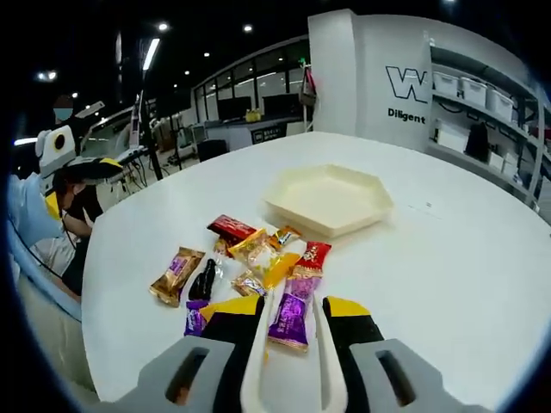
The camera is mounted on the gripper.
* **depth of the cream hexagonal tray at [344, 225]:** 21.6 cm
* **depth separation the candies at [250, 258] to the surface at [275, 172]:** 26.4 cm
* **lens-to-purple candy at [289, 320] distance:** 13.6 cm
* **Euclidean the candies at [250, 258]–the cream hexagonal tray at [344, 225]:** 11.9 cm
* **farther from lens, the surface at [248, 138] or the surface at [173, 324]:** the surface at [248, 138]
